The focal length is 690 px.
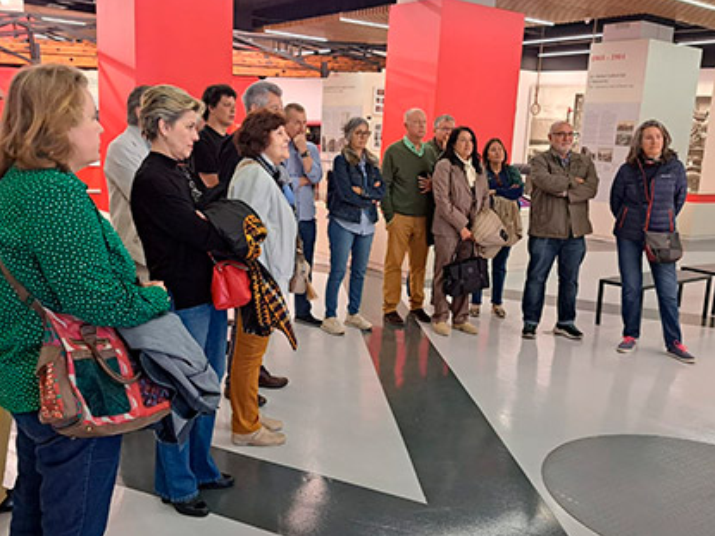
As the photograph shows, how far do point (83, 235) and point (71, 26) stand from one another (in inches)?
346

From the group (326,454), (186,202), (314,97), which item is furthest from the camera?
(314,97)

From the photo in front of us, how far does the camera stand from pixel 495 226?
5.22 metres

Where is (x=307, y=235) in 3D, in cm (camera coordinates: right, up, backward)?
(-40, 26, -546)

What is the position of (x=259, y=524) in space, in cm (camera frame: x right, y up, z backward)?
(-38, -99, -264)

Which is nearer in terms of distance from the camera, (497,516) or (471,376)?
(497,516)

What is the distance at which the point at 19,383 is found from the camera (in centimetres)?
158

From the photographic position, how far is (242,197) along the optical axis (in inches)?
110

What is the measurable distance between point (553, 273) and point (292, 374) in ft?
16.2

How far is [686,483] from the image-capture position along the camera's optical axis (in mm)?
3227

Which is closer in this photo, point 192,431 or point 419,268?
point 192,431

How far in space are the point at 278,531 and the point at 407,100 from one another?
19.4ft

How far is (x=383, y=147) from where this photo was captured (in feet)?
27.0

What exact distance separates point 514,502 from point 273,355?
2.18 metres

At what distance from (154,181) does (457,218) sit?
3164 mm

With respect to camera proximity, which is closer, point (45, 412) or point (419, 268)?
point (45, 412)

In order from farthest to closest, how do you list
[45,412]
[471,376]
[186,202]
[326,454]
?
[471,376], [326,454], [186,202], [45,412]

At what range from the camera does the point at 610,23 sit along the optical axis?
10.9 meters

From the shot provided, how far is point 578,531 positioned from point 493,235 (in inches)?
109

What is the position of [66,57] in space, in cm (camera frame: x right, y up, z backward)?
(-487, 351, -1145)

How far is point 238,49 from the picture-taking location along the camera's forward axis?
40.1ft

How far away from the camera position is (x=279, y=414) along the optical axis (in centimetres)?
370

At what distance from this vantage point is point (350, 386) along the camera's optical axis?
164 inches
